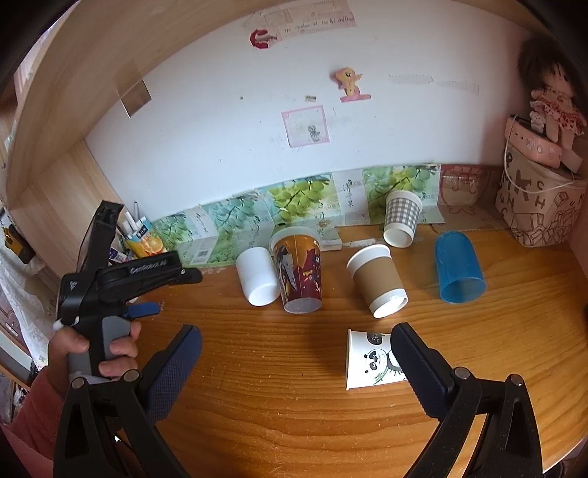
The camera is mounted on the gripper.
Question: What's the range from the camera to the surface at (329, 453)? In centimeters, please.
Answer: 19.4 centimeters

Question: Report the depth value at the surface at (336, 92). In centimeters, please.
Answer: 28.8 centimeters

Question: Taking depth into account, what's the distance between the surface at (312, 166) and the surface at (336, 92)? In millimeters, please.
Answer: 149 millimeters

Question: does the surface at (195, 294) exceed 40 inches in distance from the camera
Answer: No

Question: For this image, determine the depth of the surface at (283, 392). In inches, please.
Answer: 10.5 inches

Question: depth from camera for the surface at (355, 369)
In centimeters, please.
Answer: 20.5 centimeters

